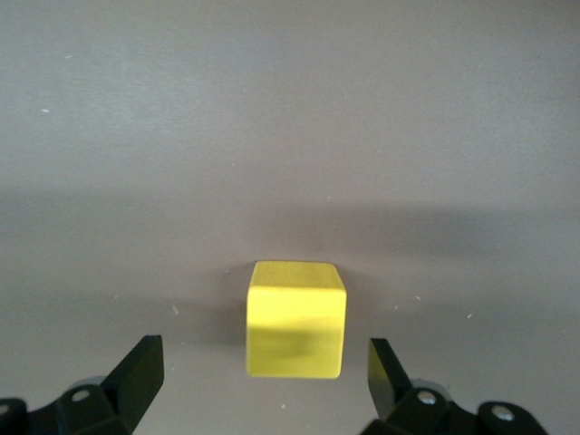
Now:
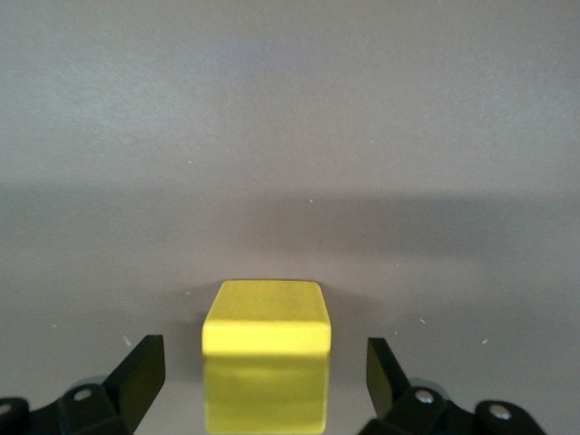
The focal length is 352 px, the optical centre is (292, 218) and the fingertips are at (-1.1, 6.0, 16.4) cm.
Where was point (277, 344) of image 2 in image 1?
[304, 305]
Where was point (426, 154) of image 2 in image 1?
[423, 161]
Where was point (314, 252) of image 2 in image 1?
[331, 239]
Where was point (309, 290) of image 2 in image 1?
[327, 269]
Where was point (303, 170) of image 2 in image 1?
[323, 173]
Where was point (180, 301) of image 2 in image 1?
[221, 277]
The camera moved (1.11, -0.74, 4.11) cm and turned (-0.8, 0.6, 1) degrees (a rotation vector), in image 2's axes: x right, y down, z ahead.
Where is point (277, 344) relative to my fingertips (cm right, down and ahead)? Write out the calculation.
Same point in image 1: (304, 305)
Lens distortion: small
With the camera's turn undone = (304, 305) rotated by (0.8, -0.6, -1) degrees = (302, 300)
Shift in y = 300 - 344 = -44 px
Pixels from centre = 300 - 218 = 82 px
Depth = (focal length * move down - pixels from centre * move ahead) / shift = (352 * (-0.74) - 82 * 4.11) / (-44) = (-260.48 - 337.02) / (-44) = -597.5 / (-44) = 13.6 cm
Right of the camera = (x - centre x) * depth / focal length = (277 - 292) * 13.6 / 352 = -0.6 cm
Down from the camera = (y - centre y) * depth / focal length = (344 - 218) * 13.6 / 352 = 4.9 cm
From the fingertips = (right, down, depth) - fingertips = (-0.6, 4.9, 13.6) - (-1.1, 6.0, 16.4) = (0.5, -1.1, -2.8) cm
Between the fingers? maybe
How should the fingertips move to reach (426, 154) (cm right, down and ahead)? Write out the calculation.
Same point in image 1: (423, 161)
Lens distortion: small
With the camera's turn undone = (423, 161) rotated by (0.8, -0.6, -1) degrees = (418, 154)
Shift in x = 418 - 426 = -8 px, too small to triangulate
Depth ~ 17.0 cm
Right of the camera = (x - centre x) * depth / focal length = (426 - 292) * 17.0 / 352 = 6.5 cm
Down from the camera = (y - centre y) * depth / focal length = (154 - 218) * 17.0 / 352 = -3.1 cm
From the fingertips = (right, down, depth) - fingertips = (6.5, -3.1, 17.0) - (-1.1, 6.0, 16.4) = (7.6, -9.1, 0.6) cm
Between the fingers? no
